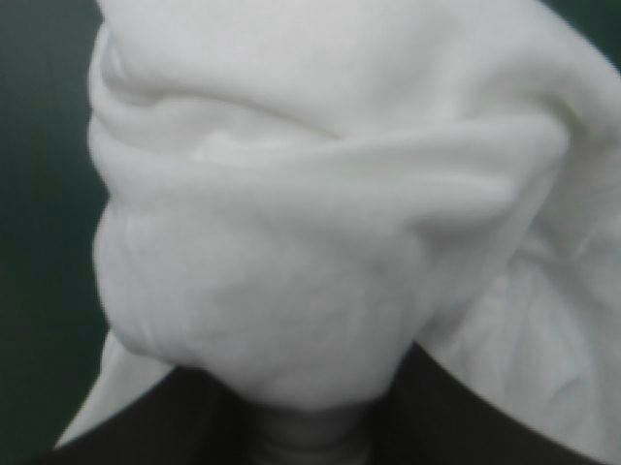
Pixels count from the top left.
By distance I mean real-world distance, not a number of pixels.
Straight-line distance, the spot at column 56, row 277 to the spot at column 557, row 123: 14 cm.
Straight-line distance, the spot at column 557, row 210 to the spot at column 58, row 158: 13 cm.
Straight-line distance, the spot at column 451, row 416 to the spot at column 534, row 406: 7 cm.
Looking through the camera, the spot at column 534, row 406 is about 13 cm away.
